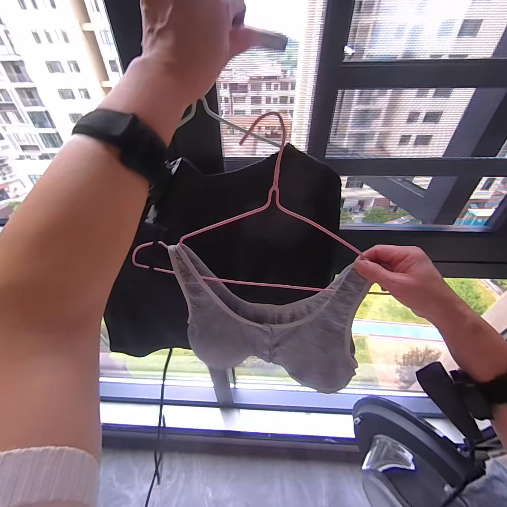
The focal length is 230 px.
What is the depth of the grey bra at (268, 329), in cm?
38.4
